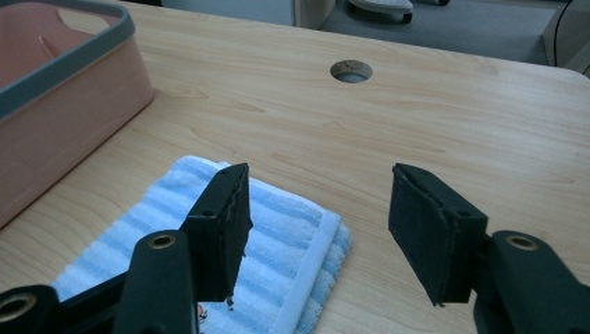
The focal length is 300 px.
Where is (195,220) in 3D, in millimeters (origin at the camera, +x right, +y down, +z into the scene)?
(-23, 12, 69)

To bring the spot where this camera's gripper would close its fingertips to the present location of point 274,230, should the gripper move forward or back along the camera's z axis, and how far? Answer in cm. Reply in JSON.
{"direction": "forward", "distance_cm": 9.3}

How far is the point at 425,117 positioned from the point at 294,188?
6.00 inches

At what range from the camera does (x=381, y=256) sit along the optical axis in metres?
0.20

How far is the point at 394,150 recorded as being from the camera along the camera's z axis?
0.27 metres

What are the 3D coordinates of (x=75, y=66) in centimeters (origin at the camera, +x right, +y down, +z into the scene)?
(-17.3, -8.0, 23.8)

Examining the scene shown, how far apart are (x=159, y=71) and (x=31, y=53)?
0.489ft

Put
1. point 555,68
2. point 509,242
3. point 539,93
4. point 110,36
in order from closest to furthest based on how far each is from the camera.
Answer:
1. point 509,242
2. point 110,36
3. point 539,93
4. point 555,68

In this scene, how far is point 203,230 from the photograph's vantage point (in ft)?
0.23

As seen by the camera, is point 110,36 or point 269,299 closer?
point 269,299

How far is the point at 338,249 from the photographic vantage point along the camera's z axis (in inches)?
7.72

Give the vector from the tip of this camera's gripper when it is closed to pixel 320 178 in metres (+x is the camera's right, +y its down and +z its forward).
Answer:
(0.013, 0.004, 0.139)

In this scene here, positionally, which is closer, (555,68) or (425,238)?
(425,238)

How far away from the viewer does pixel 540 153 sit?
25.9cm

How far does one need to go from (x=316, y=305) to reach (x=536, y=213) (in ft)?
0.58

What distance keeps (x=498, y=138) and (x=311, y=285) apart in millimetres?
222

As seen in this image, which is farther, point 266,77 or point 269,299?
point 266,77

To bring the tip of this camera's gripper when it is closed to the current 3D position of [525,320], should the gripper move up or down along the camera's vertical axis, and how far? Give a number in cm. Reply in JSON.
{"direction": "down", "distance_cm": 1.8}

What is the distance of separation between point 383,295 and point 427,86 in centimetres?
23.6

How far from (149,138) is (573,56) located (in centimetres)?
151.6

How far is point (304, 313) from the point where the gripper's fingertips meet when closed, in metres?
0.10

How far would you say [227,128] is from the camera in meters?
0.30

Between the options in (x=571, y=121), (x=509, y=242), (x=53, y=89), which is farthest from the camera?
(x=571, y=121)

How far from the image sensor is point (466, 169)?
0.825 feet

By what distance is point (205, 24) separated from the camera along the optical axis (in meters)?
0.46

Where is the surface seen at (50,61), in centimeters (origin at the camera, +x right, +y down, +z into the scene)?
(-18.1, -7.8, 22.4)

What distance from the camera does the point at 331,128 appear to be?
291 mm
